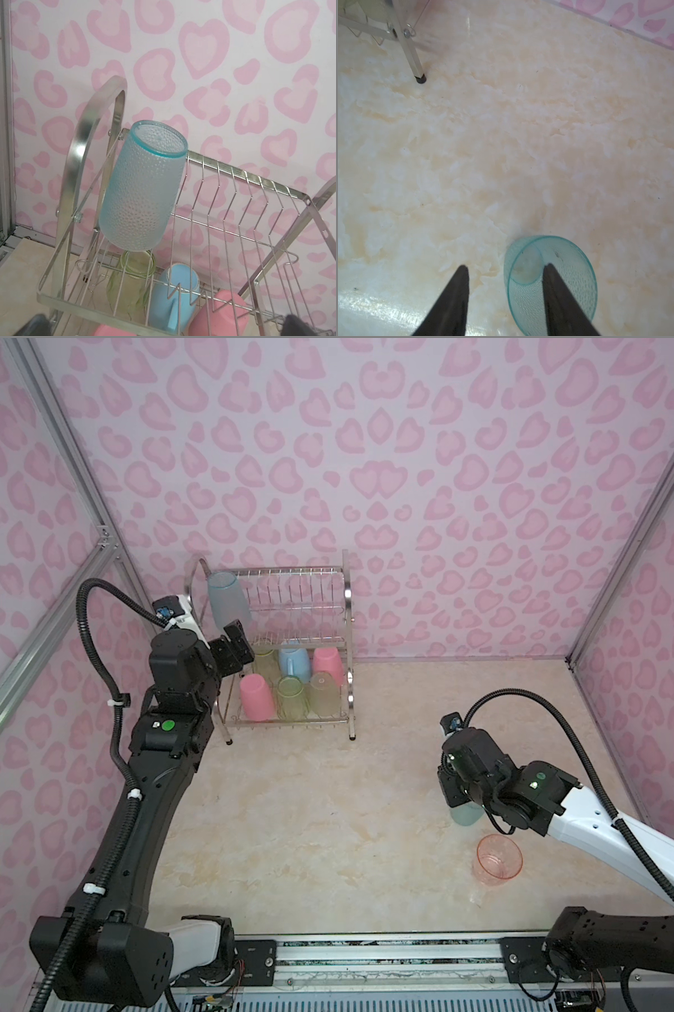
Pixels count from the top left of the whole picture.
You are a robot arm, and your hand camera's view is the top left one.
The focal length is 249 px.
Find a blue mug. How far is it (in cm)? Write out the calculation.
Pixel: (172, 299)
Edge pixels: (152, 291), (195, 304)
Span in the image = √((195 - 152)² + (304 - 291)²) = 45 px
True span ≈ 7.5 cm
Distance from the camera = focal length × true span / span in the image = 249 × 7.5 / 45 = 41.5 cm
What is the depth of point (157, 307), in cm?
41.8
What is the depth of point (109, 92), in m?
0.23
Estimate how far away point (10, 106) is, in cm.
43.9
